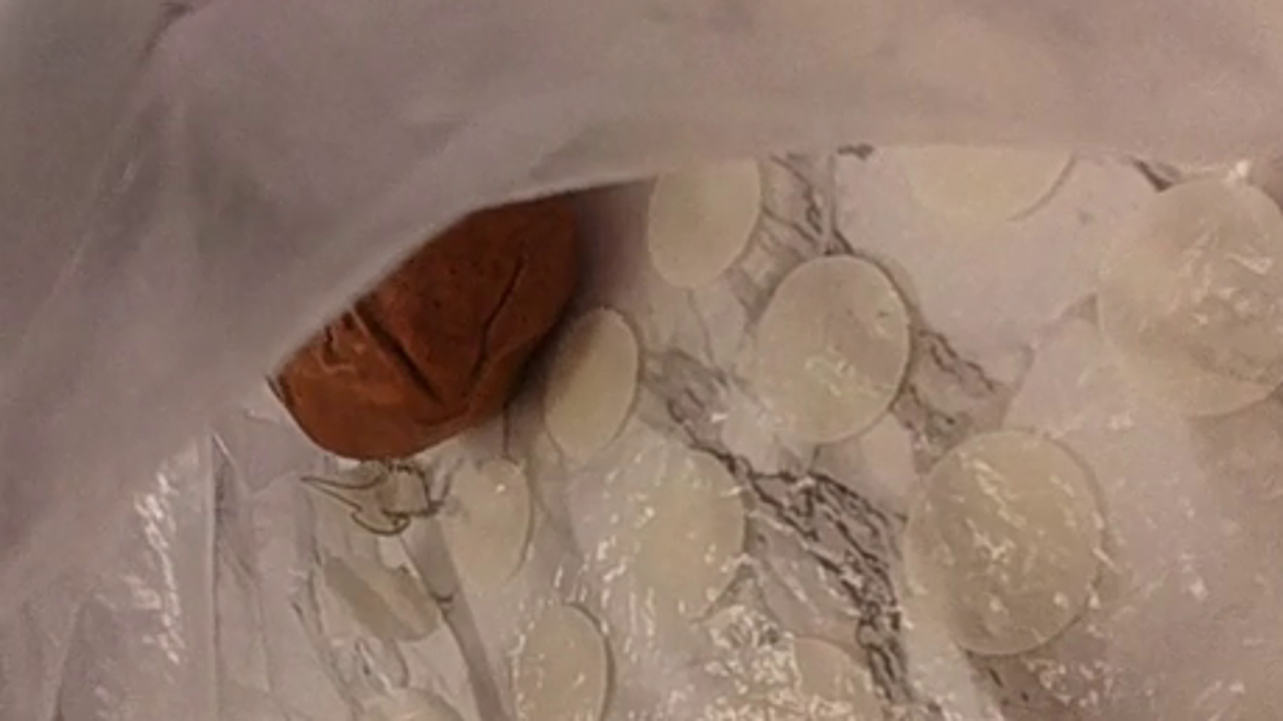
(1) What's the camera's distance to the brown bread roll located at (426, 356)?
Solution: It's 7.3 inches away.
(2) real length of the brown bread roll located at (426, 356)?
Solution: close to 2.9 inches
